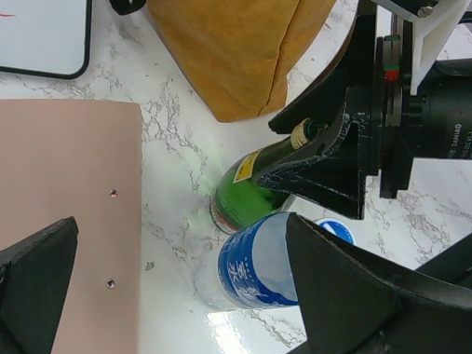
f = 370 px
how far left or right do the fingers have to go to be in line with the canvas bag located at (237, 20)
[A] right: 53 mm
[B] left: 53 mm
A
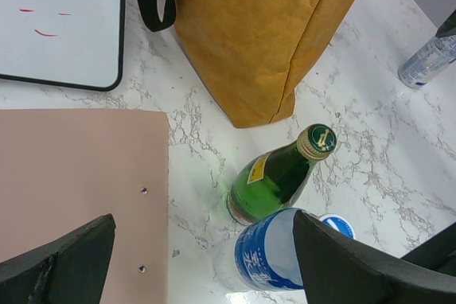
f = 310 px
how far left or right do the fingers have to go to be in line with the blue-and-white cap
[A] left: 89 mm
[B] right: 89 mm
B
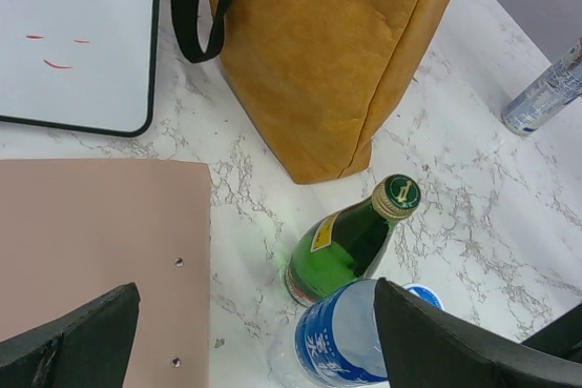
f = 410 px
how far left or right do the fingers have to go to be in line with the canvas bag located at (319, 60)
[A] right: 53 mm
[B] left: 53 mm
A
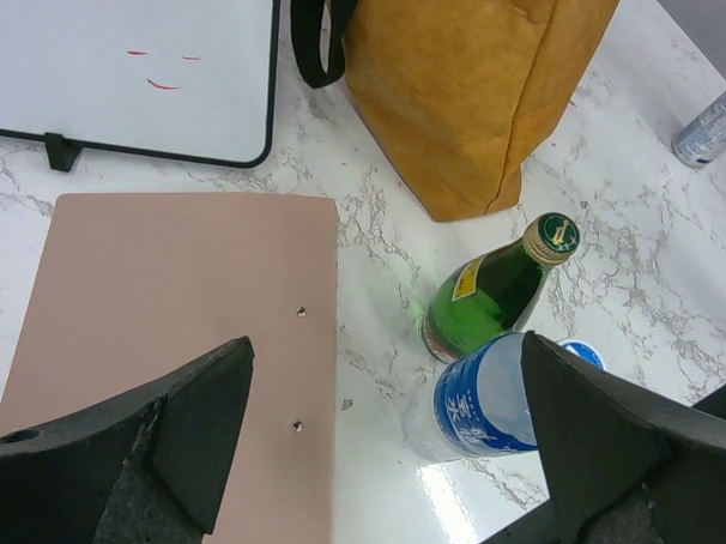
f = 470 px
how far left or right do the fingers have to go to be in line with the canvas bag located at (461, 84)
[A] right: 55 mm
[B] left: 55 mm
A
